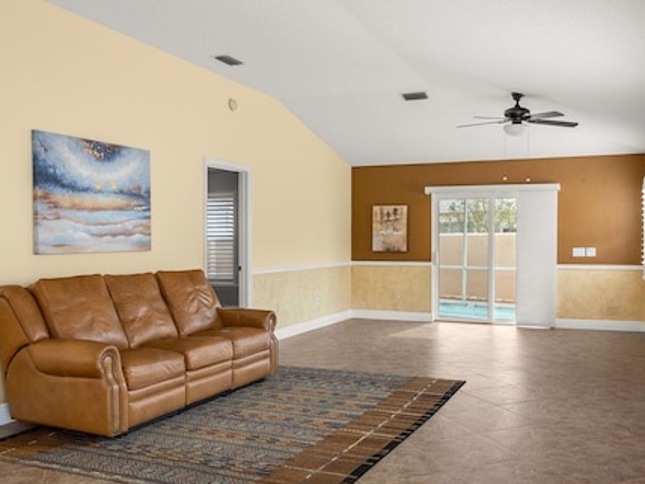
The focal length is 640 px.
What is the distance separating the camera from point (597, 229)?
341 inches

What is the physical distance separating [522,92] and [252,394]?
3946mm

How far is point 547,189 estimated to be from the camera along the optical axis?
8885 millimetres

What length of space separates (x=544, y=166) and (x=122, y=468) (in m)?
7.20

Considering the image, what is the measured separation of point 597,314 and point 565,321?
448 mm

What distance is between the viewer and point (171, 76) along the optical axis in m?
6.16

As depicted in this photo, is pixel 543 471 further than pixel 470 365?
No

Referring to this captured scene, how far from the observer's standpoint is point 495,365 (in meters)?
6.36

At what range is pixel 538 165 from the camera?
898 cm

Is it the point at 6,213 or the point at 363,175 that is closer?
the point at 6,213

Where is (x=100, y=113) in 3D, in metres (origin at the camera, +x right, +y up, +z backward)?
(-1.82, 1.06, -5.41)

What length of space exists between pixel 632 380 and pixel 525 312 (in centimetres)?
345

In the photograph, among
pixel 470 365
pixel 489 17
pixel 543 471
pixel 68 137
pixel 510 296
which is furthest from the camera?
pixel 510 296

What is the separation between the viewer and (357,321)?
968cm

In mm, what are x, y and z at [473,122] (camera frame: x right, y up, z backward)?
(1945, 1529, -7999)

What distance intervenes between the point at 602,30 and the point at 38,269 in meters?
4.38

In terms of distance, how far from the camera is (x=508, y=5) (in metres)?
4.02

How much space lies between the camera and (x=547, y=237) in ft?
29.2

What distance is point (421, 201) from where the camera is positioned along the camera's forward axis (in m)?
9.79

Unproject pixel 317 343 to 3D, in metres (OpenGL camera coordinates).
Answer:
(-0.06, -1.23, -7.81)

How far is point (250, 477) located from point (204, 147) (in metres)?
3.93

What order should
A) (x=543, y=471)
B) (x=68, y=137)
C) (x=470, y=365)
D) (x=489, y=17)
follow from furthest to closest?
(x=470, y=365) > (x=68, y=137) > (x=489, y=17) > (x=543, y=471)
